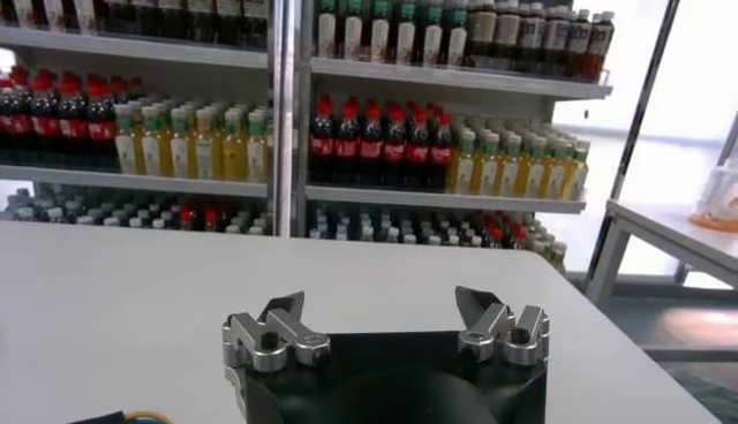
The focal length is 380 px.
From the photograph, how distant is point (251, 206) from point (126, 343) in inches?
39.25

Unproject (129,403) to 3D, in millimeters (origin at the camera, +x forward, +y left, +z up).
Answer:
(303, 198, -154)

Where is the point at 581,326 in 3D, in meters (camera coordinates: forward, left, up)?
(0.461, -0.256, -0.139)

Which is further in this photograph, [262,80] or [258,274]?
[262,80]

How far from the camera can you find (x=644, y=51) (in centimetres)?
155.6

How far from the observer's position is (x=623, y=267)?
7.010 ft

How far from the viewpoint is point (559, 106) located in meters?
1.482

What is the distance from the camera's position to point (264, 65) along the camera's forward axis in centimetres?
104.2

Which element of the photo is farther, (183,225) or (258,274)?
(183,225)

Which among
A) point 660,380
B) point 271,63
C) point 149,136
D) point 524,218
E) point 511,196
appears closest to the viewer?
point 660,380

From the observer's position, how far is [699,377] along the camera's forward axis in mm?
1489

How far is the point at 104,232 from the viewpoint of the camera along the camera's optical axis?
576 mm

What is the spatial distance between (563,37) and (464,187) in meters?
0.518

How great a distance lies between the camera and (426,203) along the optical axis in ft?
3.793

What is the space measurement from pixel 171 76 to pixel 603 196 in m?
1.883

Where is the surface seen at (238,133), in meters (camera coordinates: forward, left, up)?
(1.094, 0.392, 0.233)

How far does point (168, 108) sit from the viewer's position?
1117mm

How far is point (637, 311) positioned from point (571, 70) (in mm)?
1509

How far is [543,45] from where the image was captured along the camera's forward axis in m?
1.105

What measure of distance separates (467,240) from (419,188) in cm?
24.5

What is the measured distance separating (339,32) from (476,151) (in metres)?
0.531

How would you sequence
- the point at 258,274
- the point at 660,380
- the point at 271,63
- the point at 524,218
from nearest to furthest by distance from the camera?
the point at 660,380, the point at 258,274, the point at 271,63, the point at 524,218

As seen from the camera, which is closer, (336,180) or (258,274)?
(258,274)
